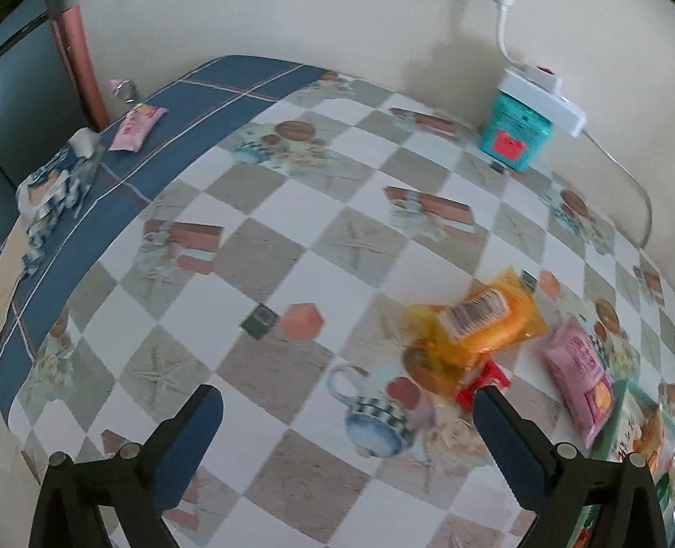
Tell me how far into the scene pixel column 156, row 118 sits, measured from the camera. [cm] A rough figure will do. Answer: 34 centimetres
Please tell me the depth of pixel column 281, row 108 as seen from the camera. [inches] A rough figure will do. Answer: 14 inches
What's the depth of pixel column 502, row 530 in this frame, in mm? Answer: 140 millimetres
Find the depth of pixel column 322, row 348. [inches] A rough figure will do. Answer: 8 inches
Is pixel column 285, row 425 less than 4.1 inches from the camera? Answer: no
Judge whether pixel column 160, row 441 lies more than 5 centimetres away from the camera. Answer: yes
